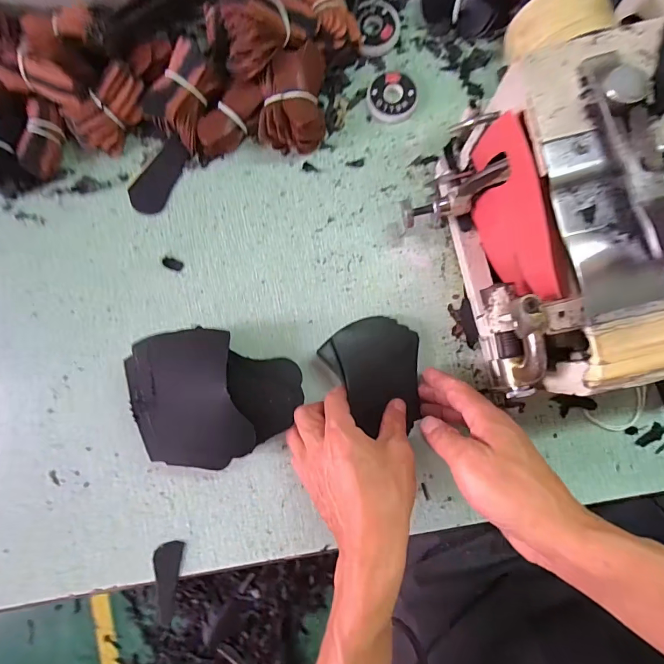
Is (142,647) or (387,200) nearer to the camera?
(387,200)

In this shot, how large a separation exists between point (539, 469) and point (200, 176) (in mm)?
382

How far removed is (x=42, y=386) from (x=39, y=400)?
0.014 meters

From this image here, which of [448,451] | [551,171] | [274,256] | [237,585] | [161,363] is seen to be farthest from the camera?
[237,585]

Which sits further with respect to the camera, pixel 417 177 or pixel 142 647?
pixel 142 647

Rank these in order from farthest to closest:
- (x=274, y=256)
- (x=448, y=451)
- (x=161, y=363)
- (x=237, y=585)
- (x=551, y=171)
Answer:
(x=237, y=585)
(x=274, y=256)
(x=161, y=363)
(x=448, y=451)
(x=551, y=171)

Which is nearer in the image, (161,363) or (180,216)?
(161,363)

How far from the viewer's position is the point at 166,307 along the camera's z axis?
0.392 meters

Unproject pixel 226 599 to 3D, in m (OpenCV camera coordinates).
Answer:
(-0.278, 0.707, 1.069)

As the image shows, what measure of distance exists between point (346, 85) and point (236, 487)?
404 millimetres

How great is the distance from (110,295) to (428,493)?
1.175ft

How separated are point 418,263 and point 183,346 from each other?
22.9 centimetres

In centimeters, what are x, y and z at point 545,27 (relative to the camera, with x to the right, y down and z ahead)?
(13.7, -19.5, 25.9)

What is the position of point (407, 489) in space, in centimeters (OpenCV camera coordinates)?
(5.3, 11.2, 28.7)

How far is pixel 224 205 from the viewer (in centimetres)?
39.9

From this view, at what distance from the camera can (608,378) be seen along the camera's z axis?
24.8cm

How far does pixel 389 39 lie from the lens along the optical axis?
0.395m

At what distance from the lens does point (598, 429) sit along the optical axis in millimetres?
376

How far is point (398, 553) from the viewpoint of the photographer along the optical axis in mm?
268

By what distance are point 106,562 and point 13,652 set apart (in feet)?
3.749

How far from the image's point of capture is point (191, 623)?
107.1 cm

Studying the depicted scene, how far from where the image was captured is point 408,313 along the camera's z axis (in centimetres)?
38.7

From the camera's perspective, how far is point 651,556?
0.721ft
